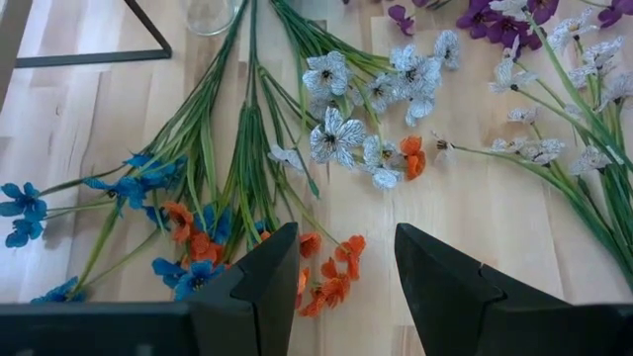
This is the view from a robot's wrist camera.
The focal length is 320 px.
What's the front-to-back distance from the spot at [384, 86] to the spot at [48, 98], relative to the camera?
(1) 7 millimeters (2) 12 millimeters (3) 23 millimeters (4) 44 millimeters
4
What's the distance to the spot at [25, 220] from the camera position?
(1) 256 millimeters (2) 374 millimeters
1
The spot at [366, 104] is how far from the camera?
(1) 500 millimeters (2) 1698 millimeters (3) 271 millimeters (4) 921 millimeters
3
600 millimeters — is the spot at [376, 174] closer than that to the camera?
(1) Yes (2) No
1
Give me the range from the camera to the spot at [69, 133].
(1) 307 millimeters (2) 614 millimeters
1
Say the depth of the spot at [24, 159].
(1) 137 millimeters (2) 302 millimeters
2
